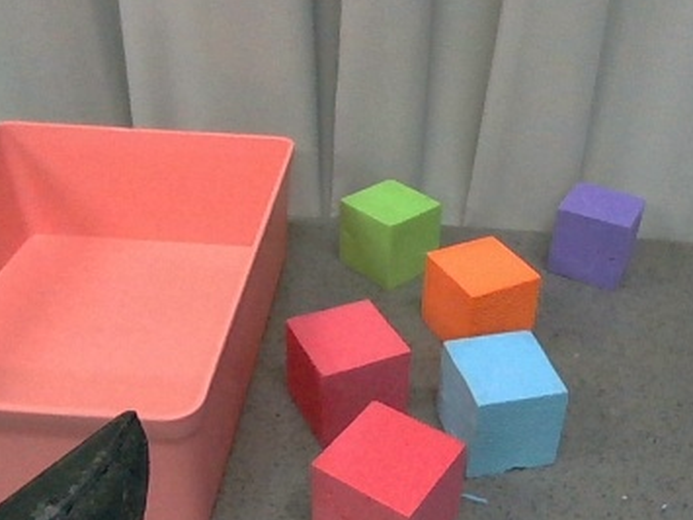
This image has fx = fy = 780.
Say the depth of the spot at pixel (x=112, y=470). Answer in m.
0.088 meters.
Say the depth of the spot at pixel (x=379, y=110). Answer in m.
0.676 meters.
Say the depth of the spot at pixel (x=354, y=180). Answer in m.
0.714 meters.
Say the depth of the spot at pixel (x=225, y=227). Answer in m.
0.681 meters.
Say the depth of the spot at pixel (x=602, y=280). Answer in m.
0.644 meters.
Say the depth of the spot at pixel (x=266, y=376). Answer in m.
0.542 meters.
